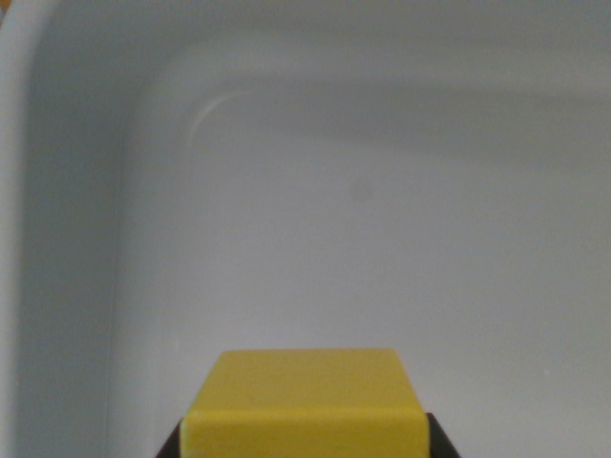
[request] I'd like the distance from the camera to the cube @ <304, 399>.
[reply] 11.1 centimeters
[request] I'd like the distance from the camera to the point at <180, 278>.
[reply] 36.8 centimeters
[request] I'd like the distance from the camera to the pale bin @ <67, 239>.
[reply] 31.4 centimeters
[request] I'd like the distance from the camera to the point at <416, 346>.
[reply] 36.9 centimeters
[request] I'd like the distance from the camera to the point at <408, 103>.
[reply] 36.1 centimeters
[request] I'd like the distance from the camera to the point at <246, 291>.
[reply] 36.8 centimeters
